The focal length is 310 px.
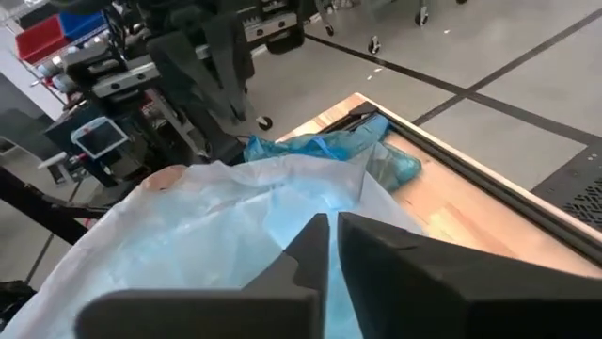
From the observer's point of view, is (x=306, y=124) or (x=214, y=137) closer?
(x=214, y=137)

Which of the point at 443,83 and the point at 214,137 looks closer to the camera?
the point at 214,137

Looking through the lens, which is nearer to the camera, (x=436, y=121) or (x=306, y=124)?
(x=306, y=124)

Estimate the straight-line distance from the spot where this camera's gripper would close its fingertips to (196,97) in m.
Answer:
0.18

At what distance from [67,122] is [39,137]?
50.6cm

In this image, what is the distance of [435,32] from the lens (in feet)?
8.96

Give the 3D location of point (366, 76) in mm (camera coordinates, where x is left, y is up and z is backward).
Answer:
(-558, 829, -2658)

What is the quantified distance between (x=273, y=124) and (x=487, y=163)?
68.11 inches

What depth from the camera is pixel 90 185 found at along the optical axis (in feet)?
9.77

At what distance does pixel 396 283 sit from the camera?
0.06m

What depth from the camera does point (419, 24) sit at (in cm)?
299.2

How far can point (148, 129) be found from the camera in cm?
256.5

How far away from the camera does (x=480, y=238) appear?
450mm

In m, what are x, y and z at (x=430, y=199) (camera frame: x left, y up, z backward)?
(-0.227, -0.049, -0.538)

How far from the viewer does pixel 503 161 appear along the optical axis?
1439 millimetres

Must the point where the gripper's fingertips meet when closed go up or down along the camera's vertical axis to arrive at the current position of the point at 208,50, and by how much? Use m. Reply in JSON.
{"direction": "up", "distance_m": 0.113}

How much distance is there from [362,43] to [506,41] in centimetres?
141.7

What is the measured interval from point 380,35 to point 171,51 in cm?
339.7

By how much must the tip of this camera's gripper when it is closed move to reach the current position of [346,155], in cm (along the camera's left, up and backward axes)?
(-7.5, 4.9, -48.0)

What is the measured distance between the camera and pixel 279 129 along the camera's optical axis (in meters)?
2.57

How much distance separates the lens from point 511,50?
2.08 meters

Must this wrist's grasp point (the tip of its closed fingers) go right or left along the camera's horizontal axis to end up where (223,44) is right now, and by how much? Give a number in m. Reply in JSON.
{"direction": "left", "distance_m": 0.069}

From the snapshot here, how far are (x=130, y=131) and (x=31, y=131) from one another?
2.746 ft

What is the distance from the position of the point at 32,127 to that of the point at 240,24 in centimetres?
320.2

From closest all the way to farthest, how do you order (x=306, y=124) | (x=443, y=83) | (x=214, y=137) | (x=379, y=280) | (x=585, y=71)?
1. (x=379, y=280)
2. (x=214, y=137)
3. (x=306, y=124)
4. (x=585, y=71)
5. (x=443, y=83)

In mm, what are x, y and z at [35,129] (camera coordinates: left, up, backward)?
(2235, 352, -2517)

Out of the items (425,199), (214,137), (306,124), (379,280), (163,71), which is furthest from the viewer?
(306,124)
